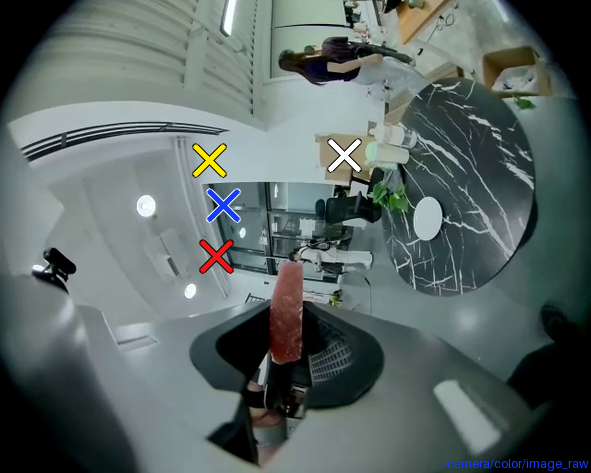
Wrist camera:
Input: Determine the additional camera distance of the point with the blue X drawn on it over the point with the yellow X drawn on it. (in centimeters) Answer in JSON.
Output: {"result_cm": 111}
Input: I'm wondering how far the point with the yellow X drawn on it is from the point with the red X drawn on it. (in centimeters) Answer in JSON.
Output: {"result_cm": 340}
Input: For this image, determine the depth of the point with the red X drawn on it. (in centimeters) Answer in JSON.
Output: {"result_cm": 492}
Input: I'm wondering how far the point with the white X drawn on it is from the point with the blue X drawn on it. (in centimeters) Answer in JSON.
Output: {"result_cm": 384}
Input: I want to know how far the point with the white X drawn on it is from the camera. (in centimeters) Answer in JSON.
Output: {"result_cm": 262}
